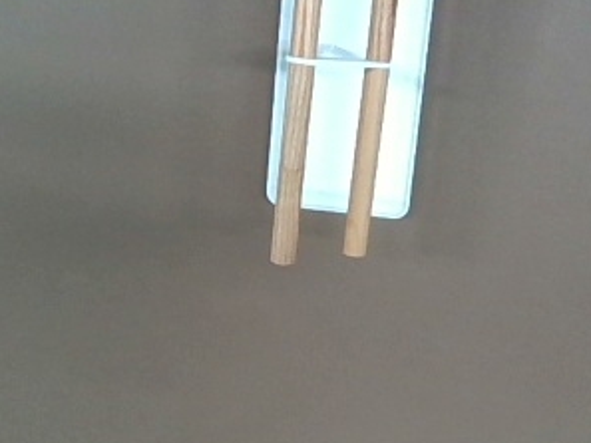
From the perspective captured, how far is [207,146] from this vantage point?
0.575m

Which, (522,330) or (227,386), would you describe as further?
(227,386)

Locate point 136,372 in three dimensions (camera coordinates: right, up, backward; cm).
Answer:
(-12.3, -11.9, -63.4)

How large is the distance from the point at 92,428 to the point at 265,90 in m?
0.312

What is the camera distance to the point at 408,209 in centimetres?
56.6

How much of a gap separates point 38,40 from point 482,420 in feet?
1.443

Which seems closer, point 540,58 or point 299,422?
point 540,58

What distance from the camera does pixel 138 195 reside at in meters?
0.593

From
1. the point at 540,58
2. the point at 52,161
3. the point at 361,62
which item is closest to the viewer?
the point at 361,62

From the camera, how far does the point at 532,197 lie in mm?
550

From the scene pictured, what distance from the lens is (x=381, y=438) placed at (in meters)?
0.621

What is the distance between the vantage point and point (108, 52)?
56.7 centimetres

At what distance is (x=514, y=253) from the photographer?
1.847 feet

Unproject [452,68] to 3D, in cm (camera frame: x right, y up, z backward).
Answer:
(11.2, 10.9, -53.3)

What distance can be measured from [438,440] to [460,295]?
124 mm

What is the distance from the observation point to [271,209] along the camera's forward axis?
58.2 cm

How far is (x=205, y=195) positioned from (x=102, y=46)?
5.12 inches

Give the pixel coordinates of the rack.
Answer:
[355,52]
